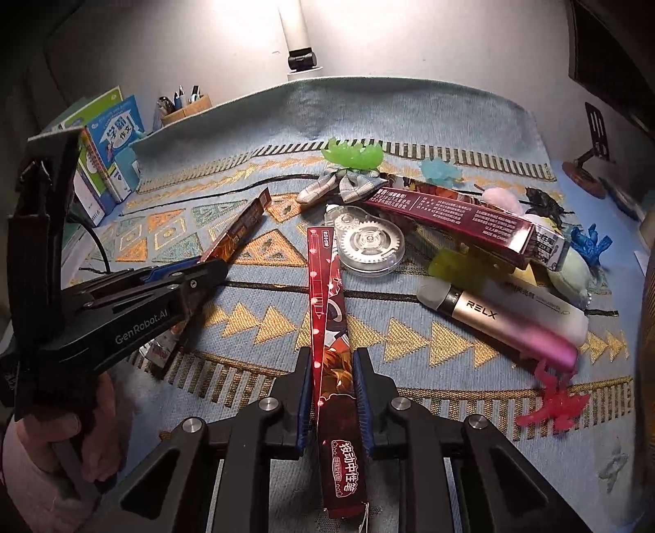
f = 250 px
Depth reading at the surface at <475, 190>? Measure in millimeters.
Answer: 212
Quick one: depth of the surface at <360, 417>? Measure in millimeters.
Answer: 88
Kindly provide the distance between the surface at <504, 113> and the surface at <475, 190>. Measure in millimeters.
Answer: 153
Pick the farther one: the surface at <159, 127> or the surface at <504, 113>.
Answer: surface at <159, 127>
distance the surface at <372, 477> and the surface at <360, 417>
Measure in millimeters.
Answer: 47
From this vantage point, how far off is the surface at <471, 312>? Measure in millimeters.
Answer: 128
